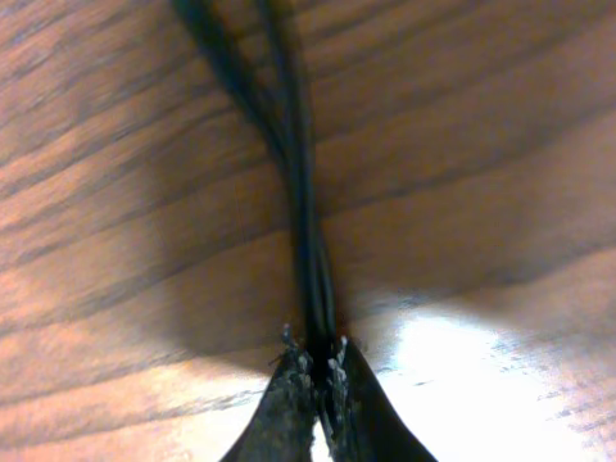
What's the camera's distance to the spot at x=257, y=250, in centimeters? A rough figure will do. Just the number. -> 9
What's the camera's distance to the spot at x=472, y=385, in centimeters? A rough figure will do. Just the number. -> 10
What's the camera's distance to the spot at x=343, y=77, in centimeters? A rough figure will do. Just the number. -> 8
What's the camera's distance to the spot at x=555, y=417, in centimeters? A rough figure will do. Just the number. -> 10
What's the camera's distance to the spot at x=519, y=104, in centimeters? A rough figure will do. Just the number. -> 8
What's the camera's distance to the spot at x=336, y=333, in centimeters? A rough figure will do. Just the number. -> 10
